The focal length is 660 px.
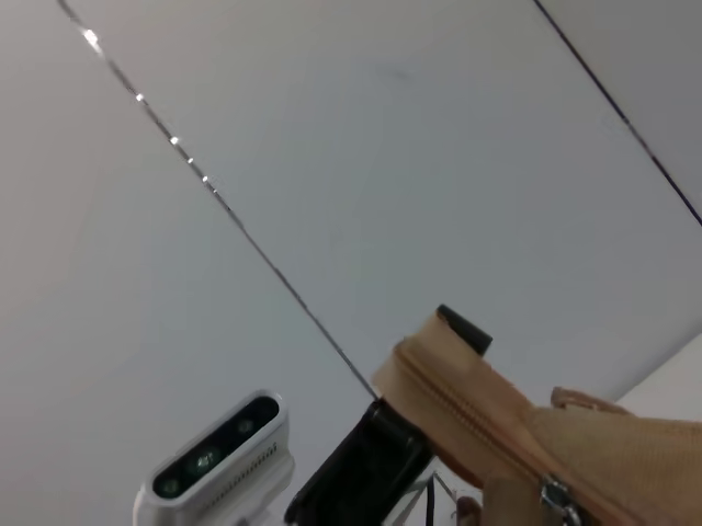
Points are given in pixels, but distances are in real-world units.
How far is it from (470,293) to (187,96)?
0.36 metres

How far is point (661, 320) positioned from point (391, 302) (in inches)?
11.75

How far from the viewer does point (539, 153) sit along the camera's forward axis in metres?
0.71

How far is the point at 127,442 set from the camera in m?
0.69

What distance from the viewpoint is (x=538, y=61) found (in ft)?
2.33

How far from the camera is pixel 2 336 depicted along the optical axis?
0.68 m

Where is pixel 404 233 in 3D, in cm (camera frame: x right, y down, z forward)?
(4.9, -3.3, 70.7)

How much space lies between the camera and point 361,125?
0.70 m

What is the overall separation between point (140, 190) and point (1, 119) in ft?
0.49

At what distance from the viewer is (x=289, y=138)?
2.277 ft

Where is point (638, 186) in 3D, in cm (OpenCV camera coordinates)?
(30.3, -8.4, 72.4)

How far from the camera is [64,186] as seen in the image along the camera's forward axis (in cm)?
67.8

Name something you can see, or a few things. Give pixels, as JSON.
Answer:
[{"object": "bag", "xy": [517, 438]}]

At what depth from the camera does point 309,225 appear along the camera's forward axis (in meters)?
0.70

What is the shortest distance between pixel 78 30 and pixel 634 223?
613 millimetres
